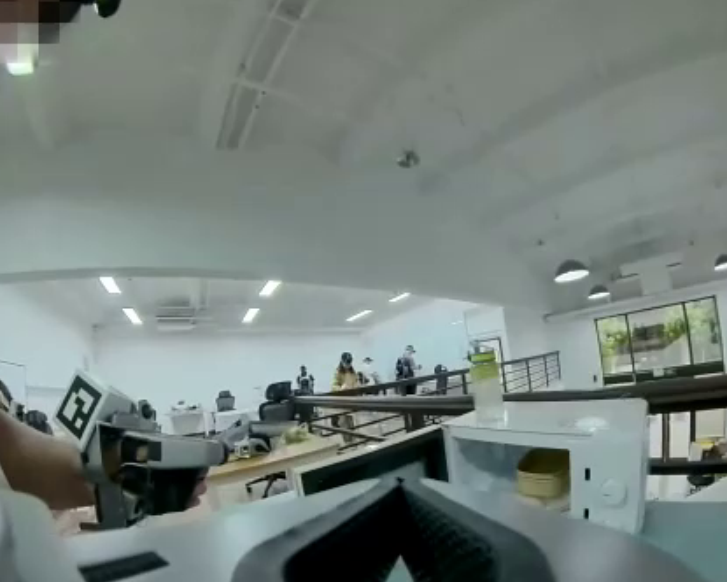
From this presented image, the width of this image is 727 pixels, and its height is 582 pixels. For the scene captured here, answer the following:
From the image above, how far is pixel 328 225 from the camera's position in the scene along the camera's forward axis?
2927 mm

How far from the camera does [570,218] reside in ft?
12.668

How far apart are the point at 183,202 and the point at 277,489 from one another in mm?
3001

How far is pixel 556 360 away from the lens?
5.602 m

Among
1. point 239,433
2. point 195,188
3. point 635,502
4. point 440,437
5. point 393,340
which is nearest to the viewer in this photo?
point 635,502

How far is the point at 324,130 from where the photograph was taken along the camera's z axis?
2.668 metres

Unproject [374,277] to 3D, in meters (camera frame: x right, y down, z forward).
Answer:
(0.118, -0.154, 3.108)

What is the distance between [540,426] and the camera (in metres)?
0.384

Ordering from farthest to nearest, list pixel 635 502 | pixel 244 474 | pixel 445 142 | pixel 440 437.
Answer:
pixel 445 142, pixel 244 474, pixel 440 437, pixel 635 502

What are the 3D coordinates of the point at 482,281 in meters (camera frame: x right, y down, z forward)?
(2.009, -0.214, 4.267)

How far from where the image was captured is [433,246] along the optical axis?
375.6cm

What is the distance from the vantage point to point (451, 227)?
4.031 meters

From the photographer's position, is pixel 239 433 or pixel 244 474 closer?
pixel 244 474

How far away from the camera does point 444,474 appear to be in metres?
0.511

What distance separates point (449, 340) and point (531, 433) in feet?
17.423

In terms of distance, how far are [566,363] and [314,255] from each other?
22.166 ft

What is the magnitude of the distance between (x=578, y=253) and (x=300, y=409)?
19.893 feet

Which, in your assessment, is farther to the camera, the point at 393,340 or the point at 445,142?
the point at 393,340

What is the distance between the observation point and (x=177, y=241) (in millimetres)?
2105

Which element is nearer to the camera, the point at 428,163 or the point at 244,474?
the point at 244,474

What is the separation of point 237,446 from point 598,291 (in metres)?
7.039

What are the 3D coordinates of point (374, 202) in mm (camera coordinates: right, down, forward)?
(114, -1103, 3324)

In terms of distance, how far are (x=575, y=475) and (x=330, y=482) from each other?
1.425 ft
